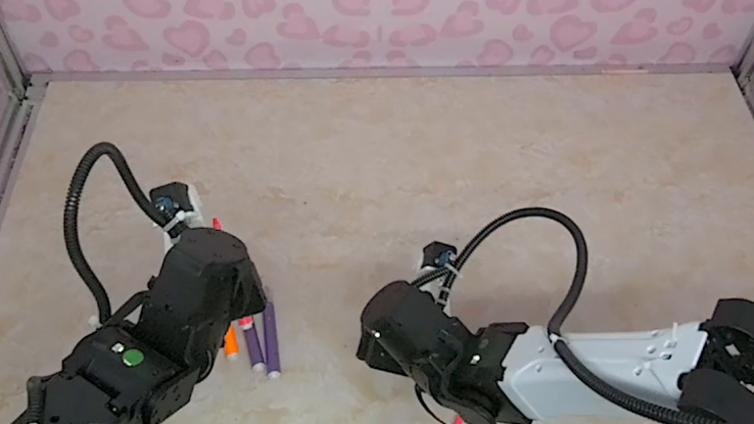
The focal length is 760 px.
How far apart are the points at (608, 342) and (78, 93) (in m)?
0.93
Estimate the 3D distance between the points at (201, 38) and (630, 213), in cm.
69.4
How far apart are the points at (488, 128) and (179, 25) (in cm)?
50.6
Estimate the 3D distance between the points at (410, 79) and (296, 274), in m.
0.39
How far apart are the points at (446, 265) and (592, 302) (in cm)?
27.6
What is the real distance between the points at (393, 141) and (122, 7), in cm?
46.2
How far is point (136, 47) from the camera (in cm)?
123.1
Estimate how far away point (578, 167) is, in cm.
111.8
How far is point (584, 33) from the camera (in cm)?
121.9
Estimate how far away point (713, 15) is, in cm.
119.0
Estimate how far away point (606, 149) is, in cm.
113.9
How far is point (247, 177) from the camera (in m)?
1.11
